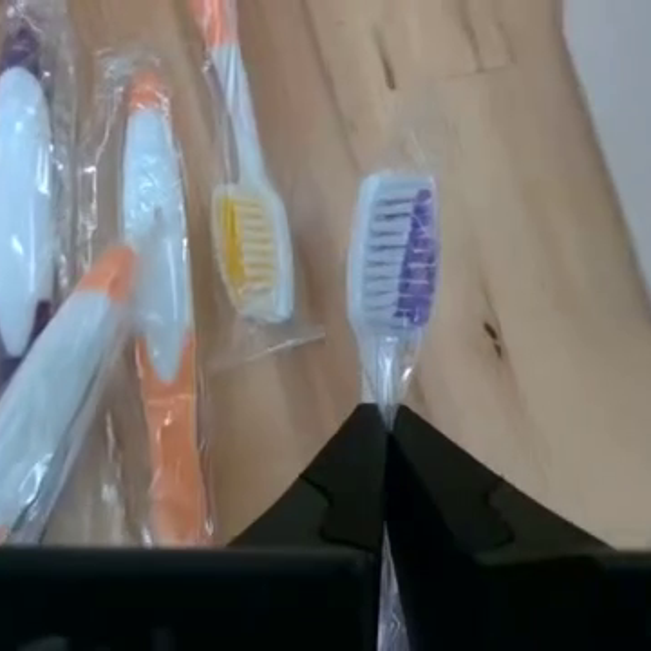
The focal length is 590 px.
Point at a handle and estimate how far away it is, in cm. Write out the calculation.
Position in the image: (169, 396)
Edges: (149, 442), (196, 438)
Size in the image = √((196 − 149)² + (442 − 438)²) = 47 px
Actual size ≈ 1.1 cm
Distance = focal length × actual size / size in the image = 590 × 1.1 / 47 = 13.8 cm
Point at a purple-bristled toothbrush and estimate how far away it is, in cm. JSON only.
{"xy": [20, 178], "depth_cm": 12.5}
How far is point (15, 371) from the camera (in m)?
0.122
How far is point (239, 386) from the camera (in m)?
0.140
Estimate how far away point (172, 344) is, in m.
0.133
